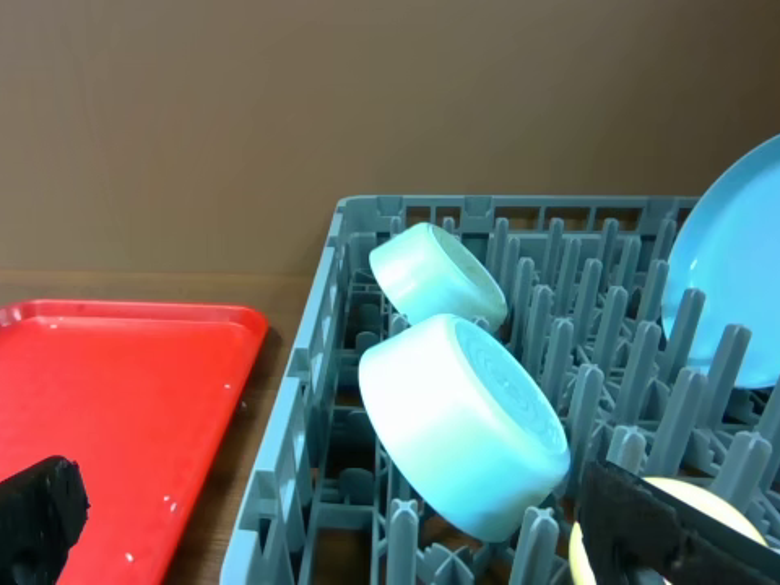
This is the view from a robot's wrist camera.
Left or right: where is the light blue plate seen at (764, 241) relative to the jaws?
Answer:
right
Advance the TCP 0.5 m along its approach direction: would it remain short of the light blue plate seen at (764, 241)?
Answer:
no
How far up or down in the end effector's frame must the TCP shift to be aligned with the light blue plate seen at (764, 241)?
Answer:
down 0.057 m
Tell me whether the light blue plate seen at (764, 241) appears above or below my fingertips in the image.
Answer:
above
